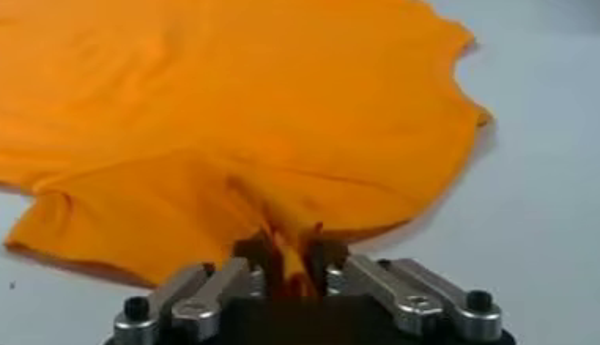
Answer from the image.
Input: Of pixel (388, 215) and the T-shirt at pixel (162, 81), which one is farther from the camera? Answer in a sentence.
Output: From the camera's viewpoint, the farther of the T-shirt at pixel (162, 81) and pixel (388, 215) is the T-shirt at pixel (162, 81).
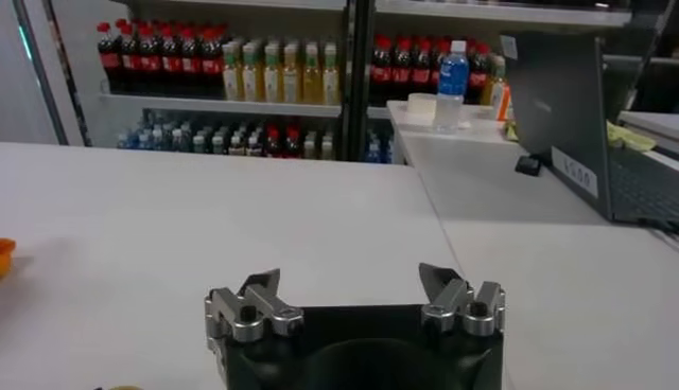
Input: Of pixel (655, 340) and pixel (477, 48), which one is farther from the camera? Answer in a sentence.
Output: From the camera's viewpoint, the farther of pixel (477, 48) and pixel (655, 340) is pixel (477, 48).
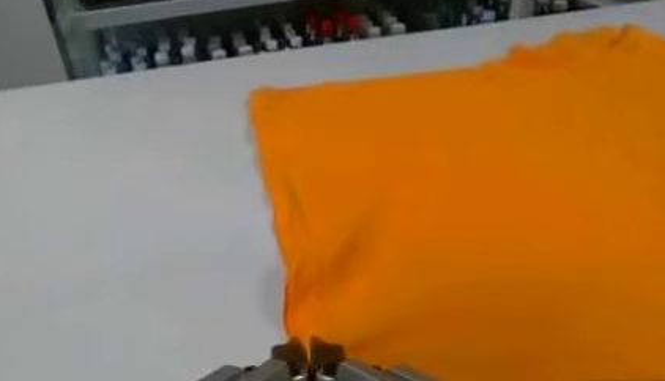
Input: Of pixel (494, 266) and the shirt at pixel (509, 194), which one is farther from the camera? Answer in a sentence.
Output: From the camera's viewpoint, the farther of the shirt at pixel (509, 194) and pixel (494, 266) is the shirt at pixel (509, 194).
